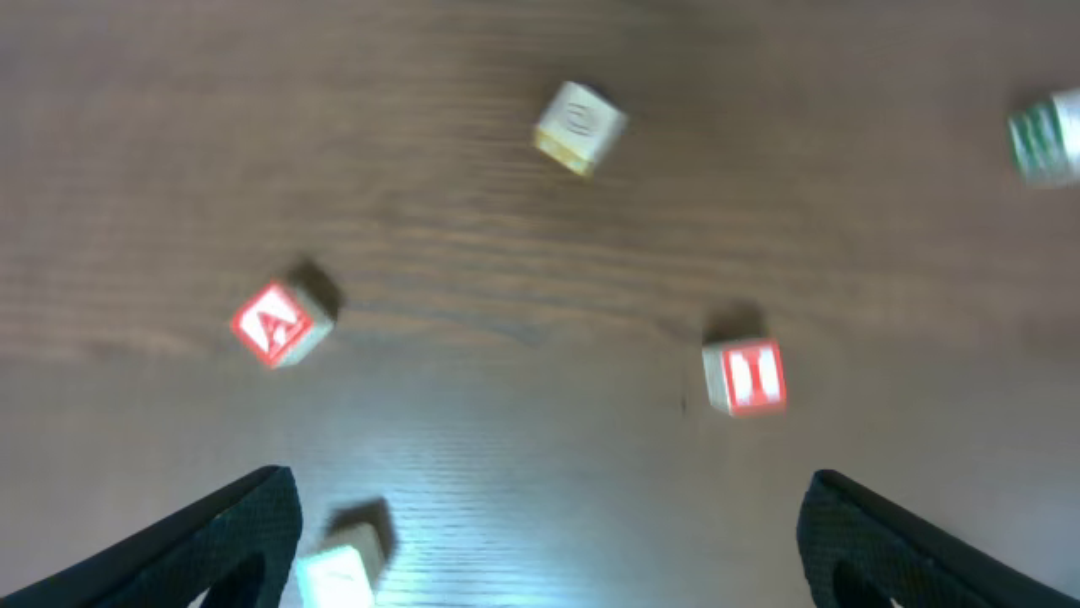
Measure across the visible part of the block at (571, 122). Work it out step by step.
True size ≈ 3.6 cm
Endpoints: (549, 108), (610, 148)
Apparent size = √((610 − 549)² + (148 − 108)²) = 73 px
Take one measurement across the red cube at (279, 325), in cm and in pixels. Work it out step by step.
True size ≈ 3.9 cm
Endpoints: (253, 350), (310, 297)
Apparent size = √((310 − 253)² + (350 − 297)²) = 78 px
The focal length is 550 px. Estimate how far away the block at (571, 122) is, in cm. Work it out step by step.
Distance = focal length × true size / apparent size = 550 × 3.6 / 73 = 27.1 cm
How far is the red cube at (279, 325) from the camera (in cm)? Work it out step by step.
Distance = focal length × true size / apparent size = 550 × 3.9 / 78 = 27.5 cm
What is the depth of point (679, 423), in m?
0.300
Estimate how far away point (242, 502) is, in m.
0.081
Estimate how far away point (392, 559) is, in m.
0.290
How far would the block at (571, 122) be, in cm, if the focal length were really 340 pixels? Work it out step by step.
Distance = focal length × true size / apparent size = 340 × 3.6 / 73 = 16.8 cm
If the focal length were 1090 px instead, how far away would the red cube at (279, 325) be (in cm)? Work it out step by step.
Distance = focal length × true size / apparent size = 1090 × 3.9 / 78 = 54.5 cm
